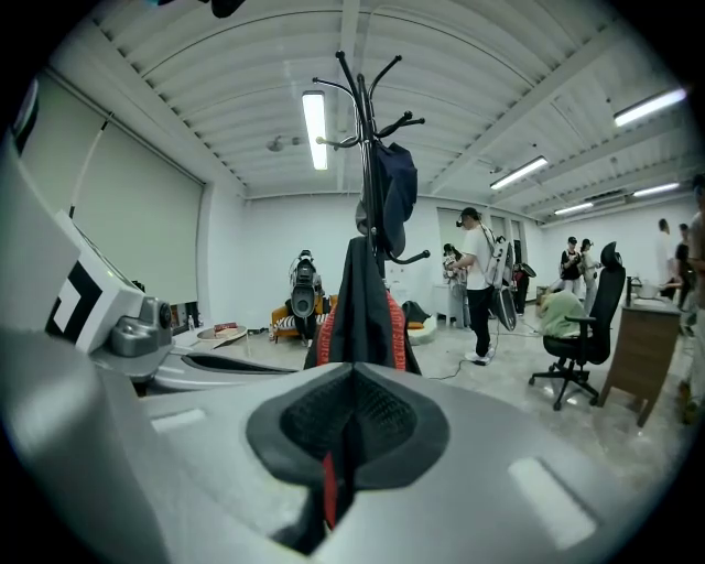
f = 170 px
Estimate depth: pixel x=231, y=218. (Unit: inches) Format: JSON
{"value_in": 97.4}
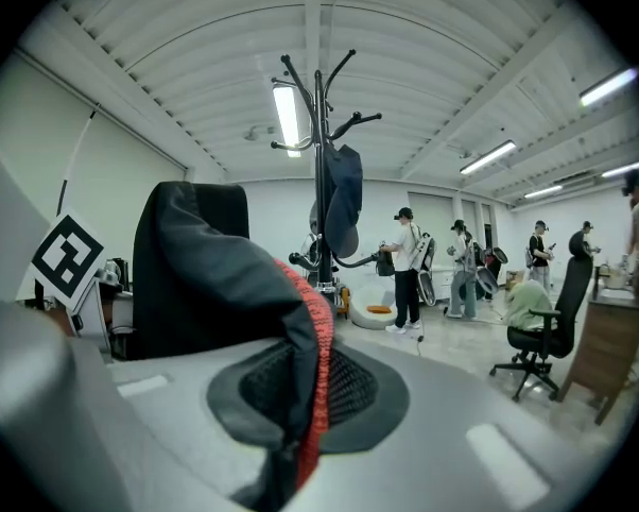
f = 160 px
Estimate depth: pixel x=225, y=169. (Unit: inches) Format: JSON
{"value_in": 109.4}
